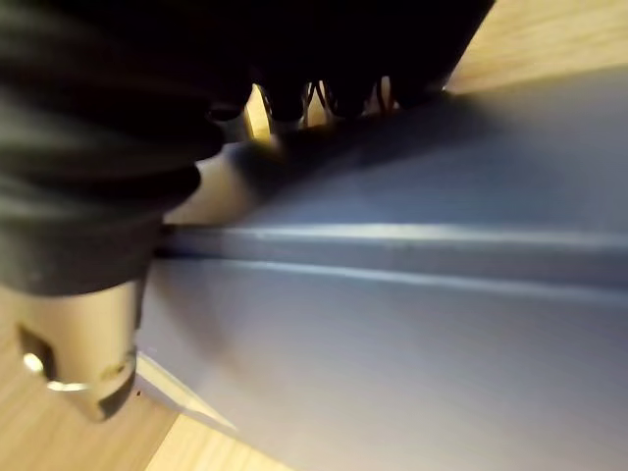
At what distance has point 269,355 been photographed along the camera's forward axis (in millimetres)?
99

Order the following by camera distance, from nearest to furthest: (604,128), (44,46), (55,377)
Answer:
(44,46), (604,128), (55,377)

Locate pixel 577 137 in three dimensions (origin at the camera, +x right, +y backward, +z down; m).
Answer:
(0.064, -0.069, -0.026)

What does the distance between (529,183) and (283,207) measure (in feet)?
0.17

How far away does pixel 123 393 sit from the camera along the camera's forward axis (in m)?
0.10

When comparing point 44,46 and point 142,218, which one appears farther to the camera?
point 142,218

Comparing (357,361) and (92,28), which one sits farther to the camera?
(357,361)

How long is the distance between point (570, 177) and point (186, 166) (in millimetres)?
82

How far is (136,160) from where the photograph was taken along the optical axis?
6.1 centimetres

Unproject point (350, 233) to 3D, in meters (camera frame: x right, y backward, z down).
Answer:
(0.012, -0.075, -0.003)

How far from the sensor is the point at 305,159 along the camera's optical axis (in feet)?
0.34

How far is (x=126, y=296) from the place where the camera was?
3.30 inches

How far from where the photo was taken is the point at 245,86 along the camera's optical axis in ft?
0.26

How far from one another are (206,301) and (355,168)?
2.42 inches

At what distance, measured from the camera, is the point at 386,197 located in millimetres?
68

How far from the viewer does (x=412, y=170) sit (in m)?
0.08

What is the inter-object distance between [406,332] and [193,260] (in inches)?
2.27

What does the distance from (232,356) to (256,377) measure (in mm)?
13

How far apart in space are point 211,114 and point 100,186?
3.1 cm

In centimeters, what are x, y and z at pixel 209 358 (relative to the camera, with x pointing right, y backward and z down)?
(-3.8, -11.9, 4.5)

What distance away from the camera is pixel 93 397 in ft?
0.31

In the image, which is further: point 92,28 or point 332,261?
point 332,261

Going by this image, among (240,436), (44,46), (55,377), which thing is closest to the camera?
(44,46)
